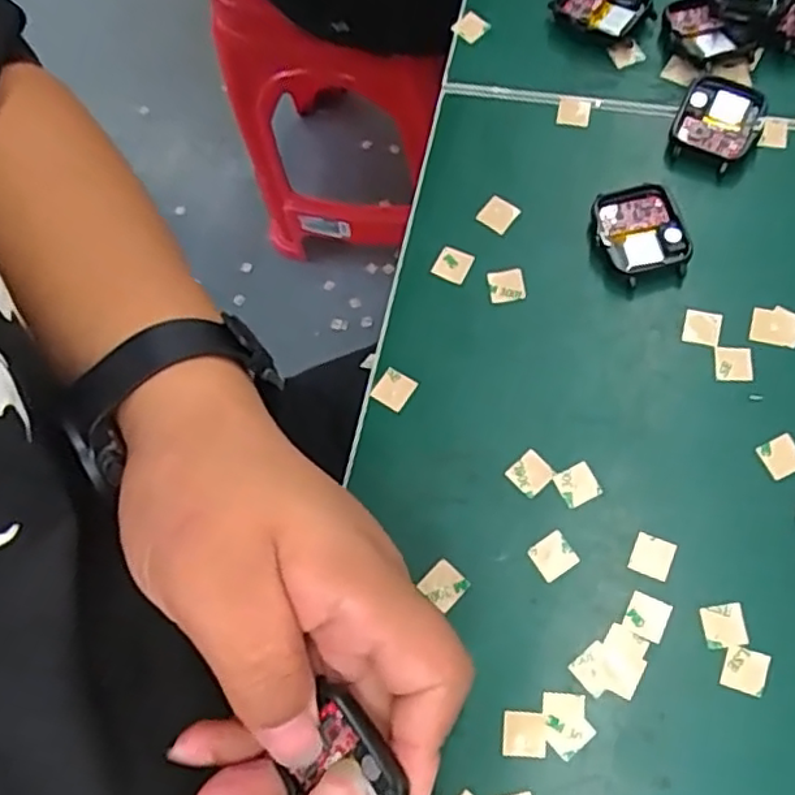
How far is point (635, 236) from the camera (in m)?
0.320
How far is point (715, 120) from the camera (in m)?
0.338
